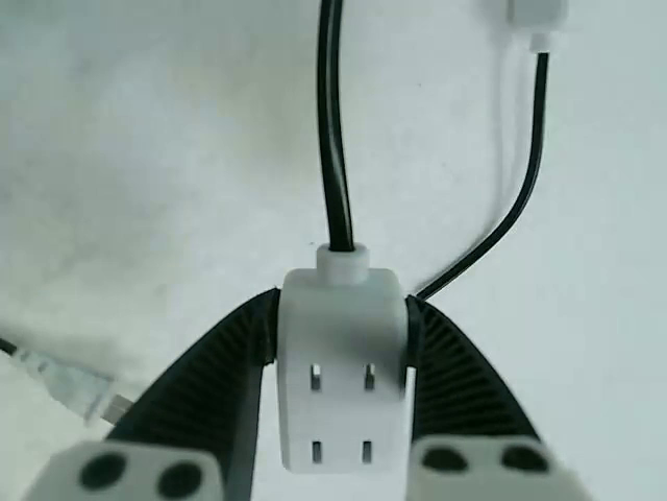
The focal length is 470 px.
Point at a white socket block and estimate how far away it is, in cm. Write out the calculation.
Location: (342, 365)
Edges: (338, 253), (348, 472)
Size in the image = √((348 - 338)² + (472 - 253)²) = 219 px
Actual size ≈ 5.9 cm
Distance = focal length · actual size / size in the image = 470 · 5.9 / 219 = 12.7 cm
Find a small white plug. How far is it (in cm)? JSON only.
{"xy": [537, 16], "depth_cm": 18.7}
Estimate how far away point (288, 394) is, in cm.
11.8
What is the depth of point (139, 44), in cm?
16.4
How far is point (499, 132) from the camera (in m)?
0.222
